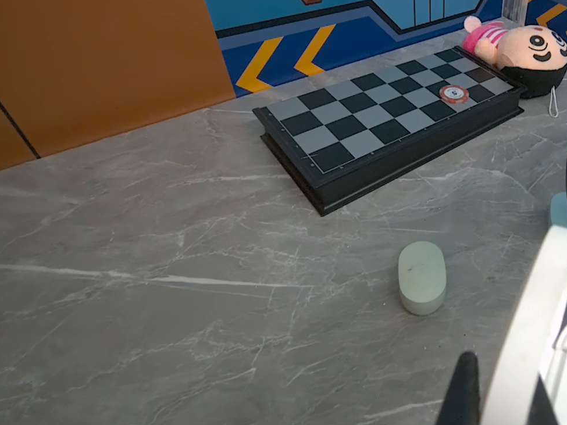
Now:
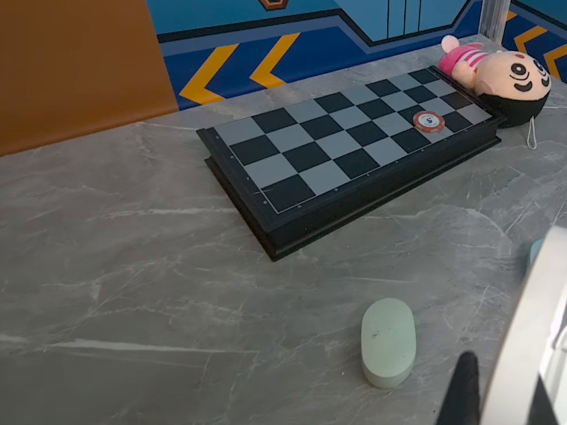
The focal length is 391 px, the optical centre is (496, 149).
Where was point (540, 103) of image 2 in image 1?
[560, 73]
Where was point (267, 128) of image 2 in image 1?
[311, 105]
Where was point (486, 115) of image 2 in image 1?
[508, 87]
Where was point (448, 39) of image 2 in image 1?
[470, 19]
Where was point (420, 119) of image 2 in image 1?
[446, 92]
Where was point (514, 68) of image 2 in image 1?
[532, 40]
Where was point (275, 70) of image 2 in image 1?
[315, 60]
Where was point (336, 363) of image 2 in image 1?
[378, 296]
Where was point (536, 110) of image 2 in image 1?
[556, 80]
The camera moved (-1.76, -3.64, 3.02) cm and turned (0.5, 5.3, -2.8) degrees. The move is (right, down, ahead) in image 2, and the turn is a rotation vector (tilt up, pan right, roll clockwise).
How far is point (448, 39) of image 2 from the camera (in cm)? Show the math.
In image 1: (470, 19)
Lens distortion: small, but non-square pixels can throw off triangulation
Estimated depth ≈ 60.9 cm
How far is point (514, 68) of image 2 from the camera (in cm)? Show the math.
In image 1: (532, 40)
Lens distortion: small, but non-square pixels can throw off triangulation
Estimated depth ≈ 54.3 cm
